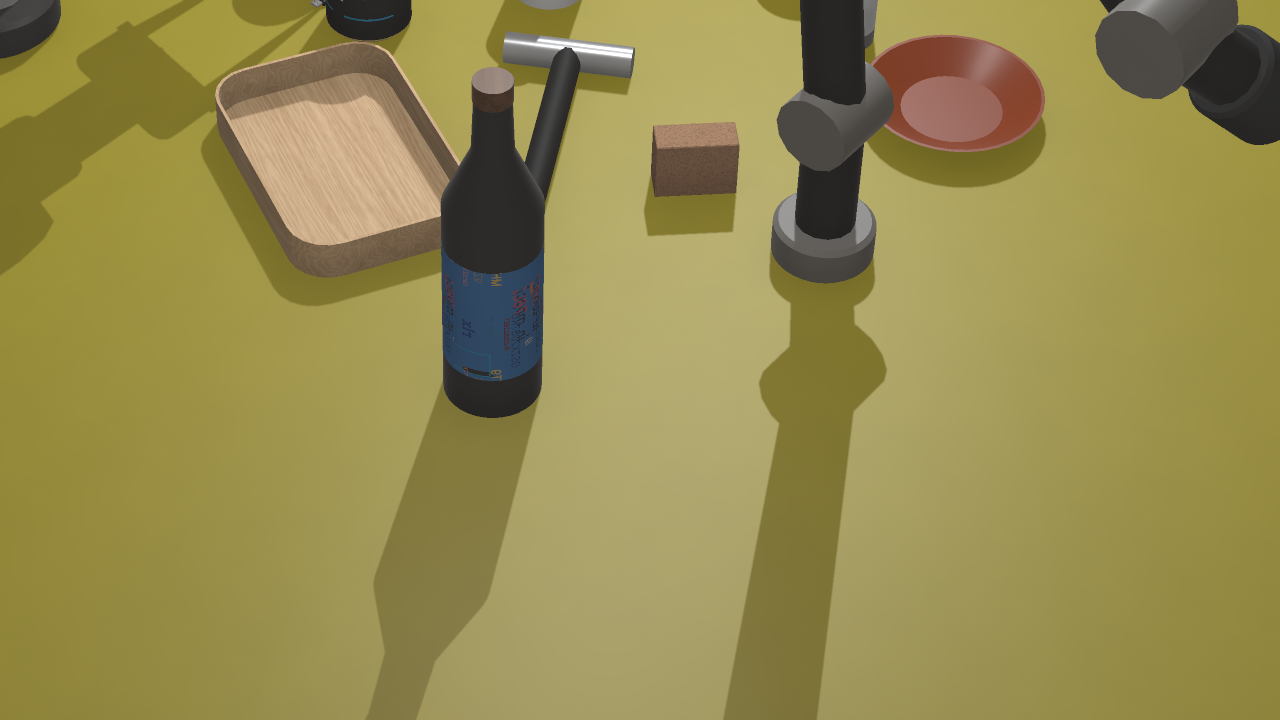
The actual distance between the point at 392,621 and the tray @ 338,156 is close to 0.51 meters.
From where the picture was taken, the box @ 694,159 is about 2.59 meters away.
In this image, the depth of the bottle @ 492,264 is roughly 2.31 meters.
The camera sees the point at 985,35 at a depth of 2.78 meters.
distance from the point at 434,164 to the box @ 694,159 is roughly 0.22 meters
